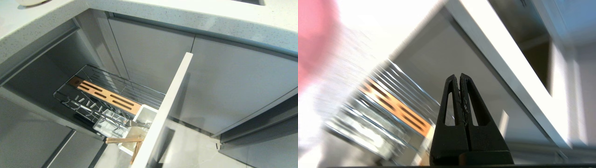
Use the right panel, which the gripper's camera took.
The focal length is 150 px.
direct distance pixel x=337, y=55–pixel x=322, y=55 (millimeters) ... 13
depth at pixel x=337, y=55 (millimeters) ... 167
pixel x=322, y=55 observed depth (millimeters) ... 160
